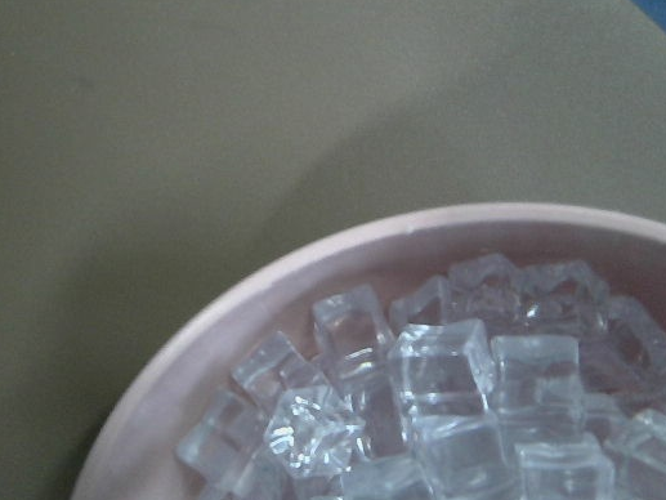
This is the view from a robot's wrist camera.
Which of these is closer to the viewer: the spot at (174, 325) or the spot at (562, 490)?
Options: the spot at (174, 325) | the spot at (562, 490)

the spot at (562, 490)

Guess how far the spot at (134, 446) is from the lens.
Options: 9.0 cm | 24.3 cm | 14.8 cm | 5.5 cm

14.8 cm

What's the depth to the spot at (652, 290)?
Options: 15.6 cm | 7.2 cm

15.6 cm

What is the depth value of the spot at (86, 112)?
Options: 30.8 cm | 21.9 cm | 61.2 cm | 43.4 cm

21.9 cm

